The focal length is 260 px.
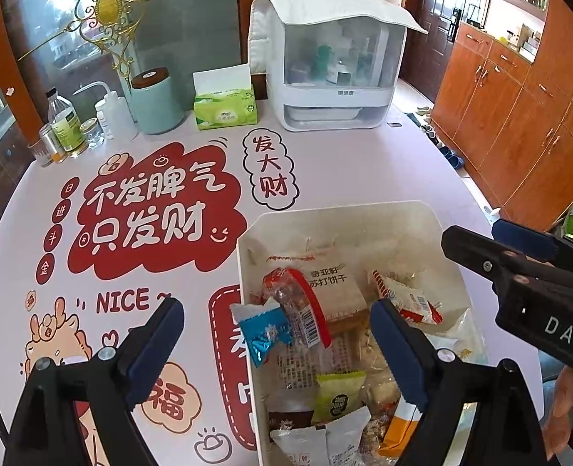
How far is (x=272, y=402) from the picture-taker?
22.6 centimetres

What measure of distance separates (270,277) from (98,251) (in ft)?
0.952

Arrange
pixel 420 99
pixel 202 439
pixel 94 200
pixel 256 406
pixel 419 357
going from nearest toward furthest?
pixel 419 357 < pixel 256 406 < pixel 202 439 < pixel 94 200 < pixel 420 99

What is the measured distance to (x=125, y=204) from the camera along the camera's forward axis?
0.384 meters

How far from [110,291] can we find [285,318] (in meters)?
0.260

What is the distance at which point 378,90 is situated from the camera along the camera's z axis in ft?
1.397

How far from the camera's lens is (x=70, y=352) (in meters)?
0.237

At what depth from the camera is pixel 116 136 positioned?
47.6 cm

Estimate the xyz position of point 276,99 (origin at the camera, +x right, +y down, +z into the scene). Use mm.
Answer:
(-17, -260, 450)

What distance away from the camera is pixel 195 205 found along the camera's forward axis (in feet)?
1.268

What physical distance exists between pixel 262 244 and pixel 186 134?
0.343 m

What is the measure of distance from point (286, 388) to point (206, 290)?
6.35 inches

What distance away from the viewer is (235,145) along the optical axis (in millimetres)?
472

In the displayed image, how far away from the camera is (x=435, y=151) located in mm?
501

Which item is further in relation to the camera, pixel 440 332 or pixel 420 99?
pixel 420 99

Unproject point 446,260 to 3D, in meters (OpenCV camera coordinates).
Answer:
(0.192, 0.033, 0.263)

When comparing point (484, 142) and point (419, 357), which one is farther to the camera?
point (484, 142)

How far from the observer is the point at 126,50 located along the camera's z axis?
0.390 metres

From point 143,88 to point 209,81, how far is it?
141 mm

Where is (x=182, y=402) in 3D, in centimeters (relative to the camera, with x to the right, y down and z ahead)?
(-11.8, 19.7, 23.1)

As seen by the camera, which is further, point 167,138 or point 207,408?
point 167,138

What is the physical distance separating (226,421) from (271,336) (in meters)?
0.144

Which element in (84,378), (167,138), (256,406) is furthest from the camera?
(167,138)
